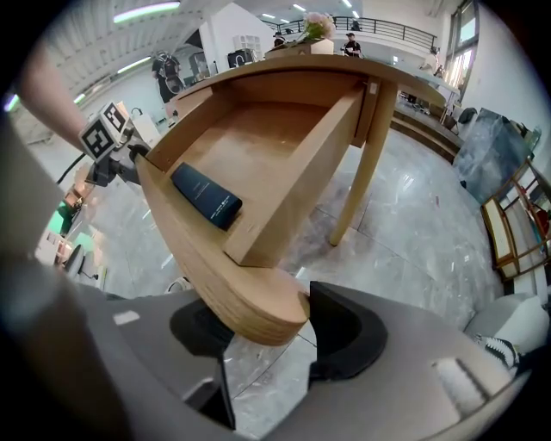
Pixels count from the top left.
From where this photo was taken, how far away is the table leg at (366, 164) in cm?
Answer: 20.5 cm.
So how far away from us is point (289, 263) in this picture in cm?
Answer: 39.7 cm.
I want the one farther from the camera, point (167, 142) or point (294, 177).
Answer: Point (167, 142).
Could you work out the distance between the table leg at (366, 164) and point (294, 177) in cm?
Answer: 21.5 cm.
